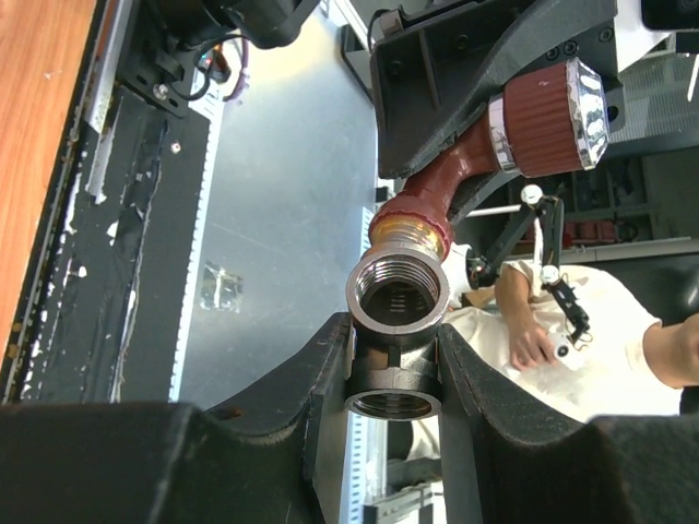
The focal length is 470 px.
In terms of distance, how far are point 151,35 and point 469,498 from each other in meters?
0.494

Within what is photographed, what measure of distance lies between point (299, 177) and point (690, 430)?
2.116ft

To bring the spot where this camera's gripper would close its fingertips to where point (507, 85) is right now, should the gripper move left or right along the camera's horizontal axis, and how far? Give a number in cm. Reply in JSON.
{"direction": "right", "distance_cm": 4.1}

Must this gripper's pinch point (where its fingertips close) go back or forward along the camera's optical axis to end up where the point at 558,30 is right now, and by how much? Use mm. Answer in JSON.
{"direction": "forward", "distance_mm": 25}

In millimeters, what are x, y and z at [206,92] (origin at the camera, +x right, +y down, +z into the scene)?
(-150, -180, 516)

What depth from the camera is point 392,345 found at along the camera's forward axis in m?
0.124

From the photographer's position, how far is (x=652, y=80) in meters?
3.879

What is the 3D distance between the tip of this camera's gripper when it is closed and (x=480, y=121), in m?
0.080

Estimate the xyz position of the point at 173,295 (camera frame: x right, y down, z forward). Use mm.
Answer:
(-161, 31, 451)

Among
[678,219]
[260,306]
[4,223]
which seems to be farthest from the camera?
[678,219]

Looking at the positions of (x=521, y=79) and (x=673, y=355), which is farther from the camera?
(x=673, y=355)

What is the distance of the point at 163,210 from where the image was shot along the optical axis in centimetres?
45.1

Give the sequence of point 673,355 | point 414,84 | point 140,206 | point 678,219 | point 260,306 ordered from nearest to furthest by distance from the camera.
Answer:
point 414,84, point 140,206, point 260,306, point 673,355, point 678,219

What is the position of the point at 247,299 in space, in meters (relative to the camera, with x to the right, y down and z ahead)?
(-0.112, 0.042, 0.538)

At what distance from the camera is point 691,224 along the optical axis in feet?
12.128

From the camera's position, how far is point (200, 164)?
1.629 feet

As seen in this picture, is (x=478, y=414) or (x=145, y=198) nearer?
(x=478, y=414)

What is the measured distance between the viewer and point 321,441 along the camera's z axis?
2.93 inches

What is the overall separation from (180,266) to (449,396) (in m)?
0.417

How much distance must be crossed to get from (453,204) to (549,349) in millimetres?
879

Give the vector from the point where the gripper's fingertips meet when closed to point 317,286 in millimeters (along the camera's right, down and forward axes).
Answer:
(-58, 14, 517)

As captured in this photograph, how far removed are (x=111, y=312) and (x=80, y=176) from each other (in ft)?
0.360

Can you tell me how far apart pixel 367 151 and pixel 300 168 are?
0.235 metres

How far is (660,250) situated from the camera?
12.128 ft

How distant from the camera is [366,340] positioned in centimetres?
12.7

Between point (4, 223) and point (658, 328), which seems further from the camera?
point (658, 328)

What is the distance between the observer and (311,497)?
69 mm
